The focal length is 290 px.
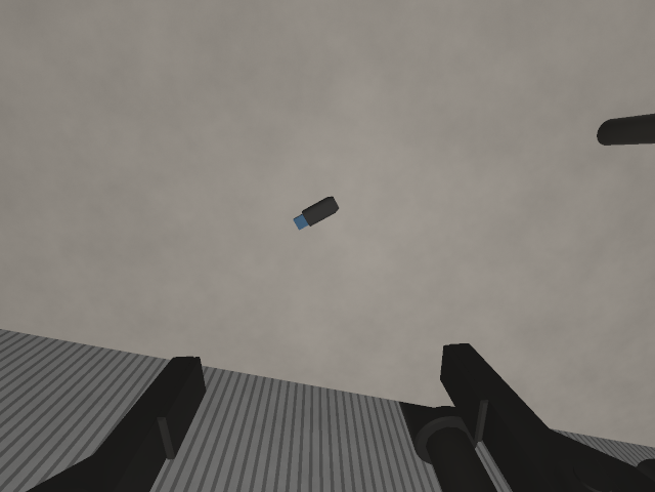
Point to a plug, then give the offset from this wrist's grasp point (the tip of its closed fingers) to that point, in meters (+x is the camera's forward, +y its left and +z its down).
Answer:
[316, 212], offset (0.224, 0.010, -0.069)

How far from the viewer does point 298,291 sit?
348mm

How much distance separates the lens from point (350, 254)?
337 millimetres

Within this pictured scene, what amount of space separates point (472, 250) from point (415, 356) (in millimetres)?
154

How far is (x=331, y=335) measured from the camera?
367 millimetres

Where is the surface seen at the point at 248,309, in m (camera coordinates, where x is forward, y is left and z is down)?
(0.352, 0.096, 0.076)

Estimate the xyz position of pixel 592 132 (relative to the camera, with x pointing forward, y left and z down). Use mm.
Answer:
(307, -278, -119)

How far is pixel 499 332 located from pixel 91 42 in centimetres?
53.9

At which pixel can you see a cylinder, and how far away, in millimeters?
(627, 130), 277 millimeters

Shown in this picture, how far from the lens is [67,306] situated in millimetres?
342

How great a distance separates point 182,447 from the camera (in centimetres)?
39.5

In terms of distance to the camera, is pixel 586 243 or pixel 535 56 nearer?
pixel 535 56

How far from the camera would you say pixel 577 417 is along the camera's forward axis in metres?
0.42

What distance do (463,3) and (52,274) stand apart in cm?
50.8

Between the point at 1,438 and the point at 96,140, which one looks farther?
the point at 1,438

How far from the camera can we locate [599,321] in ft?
1.23

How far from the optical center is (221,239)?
0.33m

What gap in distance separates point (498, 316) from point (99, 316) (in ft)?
1.60
